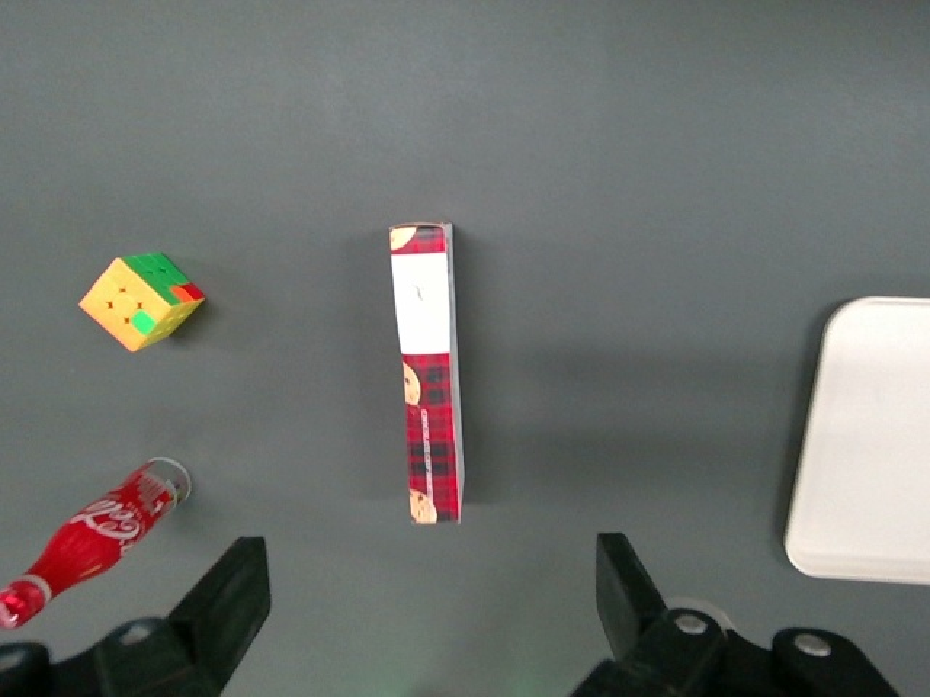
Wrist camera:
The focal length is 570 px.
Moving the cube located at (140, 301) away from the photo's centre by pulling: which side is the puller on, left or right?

left

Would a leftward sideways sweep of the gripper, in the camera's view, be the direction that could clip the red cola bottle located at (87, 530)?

yes

